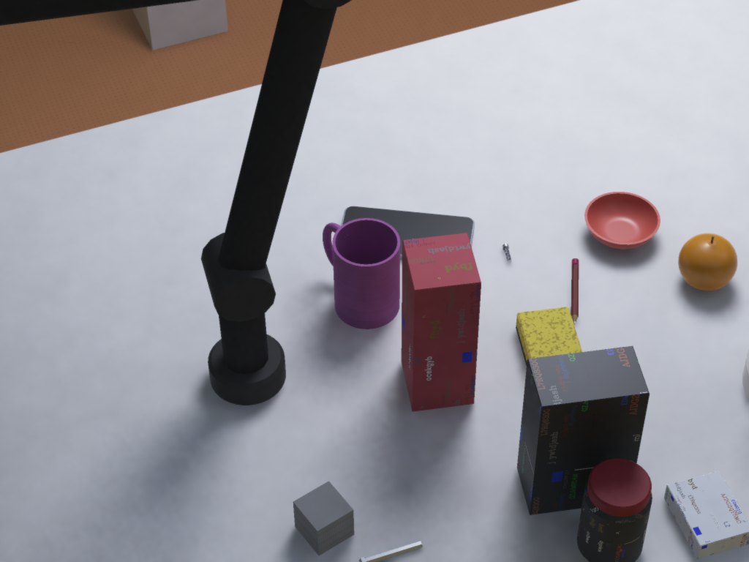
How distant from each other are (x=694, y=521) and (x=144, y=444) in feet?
1.851

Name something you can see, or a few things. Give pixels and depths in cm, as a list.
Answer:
- box (577, 422): 150.5 cm
- jar (614, 511): 149.0 cm

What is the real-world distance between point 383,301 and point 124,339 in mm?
289

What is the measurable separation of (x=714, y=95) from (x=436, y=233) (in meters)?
0.440

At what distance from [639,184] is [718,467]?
0.421 m

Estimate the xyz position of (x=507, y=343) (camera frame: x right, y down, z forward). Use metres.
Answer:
(0.146, 0.069, 1.761)

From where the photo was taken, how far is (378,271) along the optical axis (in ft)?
5.621

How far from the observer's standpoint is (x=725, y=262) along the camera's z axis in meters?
1.773

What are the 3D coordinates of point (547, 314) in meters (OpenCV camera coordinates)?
(0.189, 0.036, 1.756)

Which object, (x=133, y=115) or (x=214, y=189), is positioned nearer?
(x=214, y=189)

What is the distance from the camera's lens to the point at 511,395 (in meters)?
1.711

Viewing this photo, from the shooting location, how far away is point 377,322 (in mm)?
1771

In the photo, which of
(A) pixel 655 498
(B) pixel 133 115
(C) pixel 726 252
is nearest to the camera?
(A) pixel 655 498

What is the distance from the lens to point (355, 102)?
6.690 ft

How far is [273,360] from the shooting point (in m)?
1.701

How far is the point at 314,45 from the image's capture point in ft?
4.595

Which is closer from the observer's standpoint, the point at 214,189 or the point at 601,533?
the point at 601,533

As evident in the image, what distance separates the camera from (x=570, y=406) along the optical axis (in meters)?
1.485
